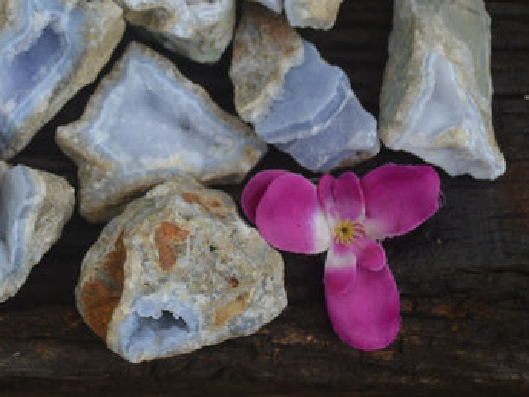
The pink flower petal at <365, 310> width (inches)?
0.9 in
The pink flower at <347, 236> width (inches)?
2.4 in
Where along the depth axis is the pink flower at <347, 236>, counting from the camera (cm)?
The depth is 45.4 cm.
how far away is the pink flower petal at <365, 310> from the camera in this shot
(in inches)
It's about 17.5 in away.
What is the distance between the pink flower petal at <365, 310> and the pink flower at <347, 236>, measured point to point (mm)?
Best guess: 23 mm.
